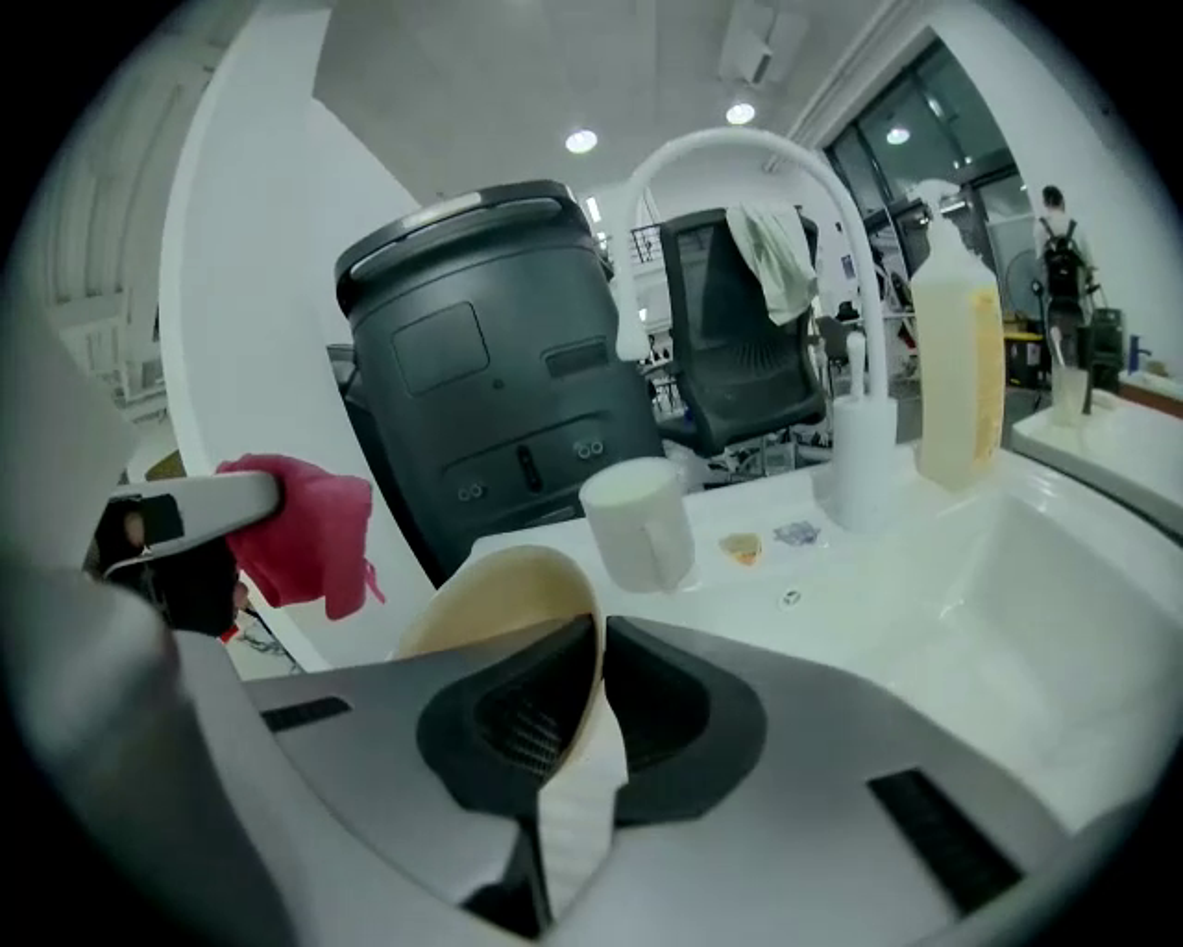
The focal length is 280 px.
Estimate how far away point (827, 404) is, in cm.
73.9
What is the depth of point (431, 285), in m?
0.389
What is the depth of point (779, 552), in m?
0.221
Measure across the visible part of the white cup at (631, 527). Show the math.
True size ≈ 7.8 cm
Endpoints: (591, 533), (688, 520)
Apparent size = √((688 − 591)² + (533 − 520)²) = 98 px
